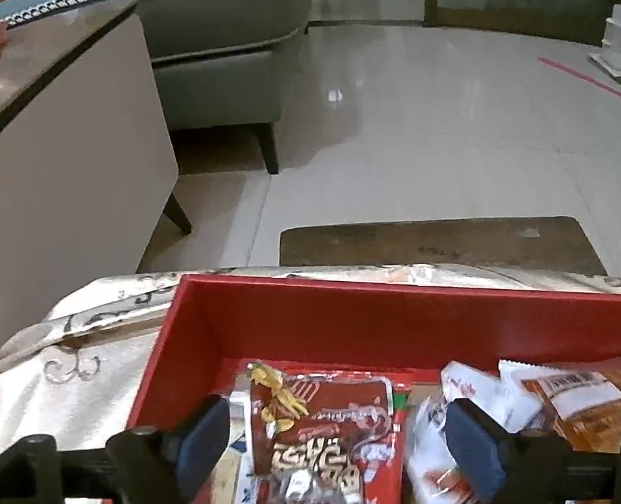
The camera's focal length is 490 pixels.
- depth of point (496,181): 85.6 centimetres
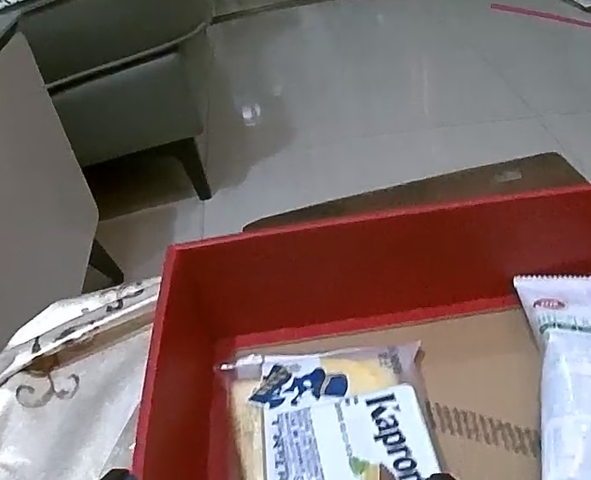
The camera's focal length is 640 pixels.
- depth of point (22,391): 32.8 centimetres
